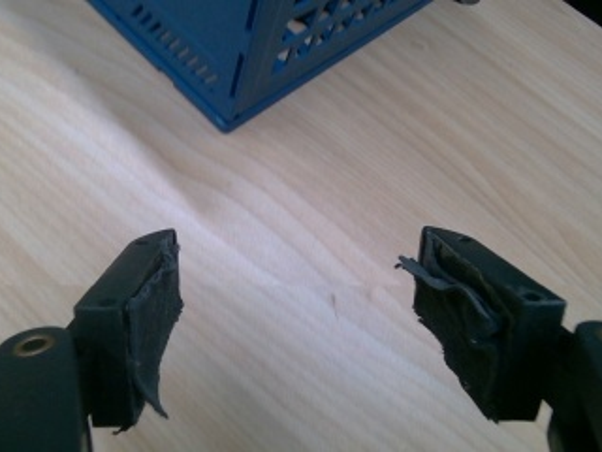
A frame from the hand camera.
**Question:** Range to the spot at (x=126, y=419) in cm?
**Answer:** 6.7

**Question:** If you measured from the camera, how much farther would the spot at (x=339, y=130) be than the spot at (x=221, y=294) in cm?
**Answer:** 6.0

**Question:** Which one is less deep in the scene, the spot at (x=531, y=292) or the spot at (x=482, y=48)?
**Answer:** spot at (x=531, y=292)

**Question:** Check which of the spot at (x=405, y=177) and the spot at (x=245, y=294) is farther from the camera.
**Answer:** spot at (x=405, y=177)

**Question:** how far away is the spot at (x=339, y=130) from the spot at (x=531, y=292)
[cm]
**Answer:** 16.6

